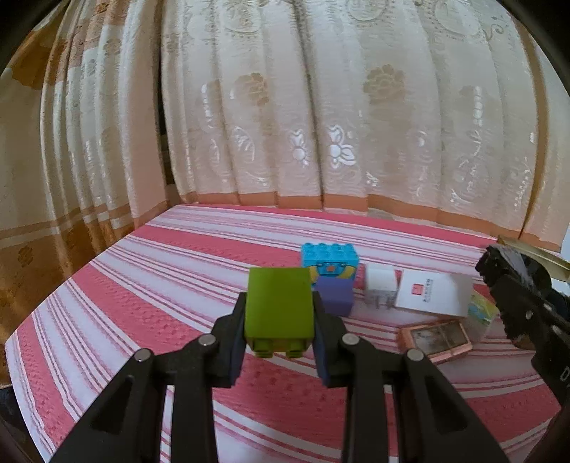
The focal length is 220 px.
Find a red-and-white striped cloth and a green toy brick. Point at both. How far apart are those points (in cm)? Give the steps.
Red-and-white striped cloth: at (178, 267), depth ≈ 29.4 cm
Green toy brick: at (280, 306), depth ≈ 9.6 cm
Difference across the image ≈ 14.7 cm
Depth difference = 29.4 - 9.6 = 19.8 cm
Distance = √(difference across the image² + depth difference²) = √(14.7² + 19.8²) = 24.7 cm
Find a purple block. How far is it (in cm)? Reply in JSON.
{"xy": [335, 294], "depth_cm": 20.6}
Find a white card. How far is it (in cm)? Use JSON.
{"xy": [433, 290], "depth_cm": 16.4}
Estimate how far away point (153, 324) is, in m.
0.198
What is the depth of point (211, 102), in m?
0.379
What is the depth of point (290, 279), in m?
0.106
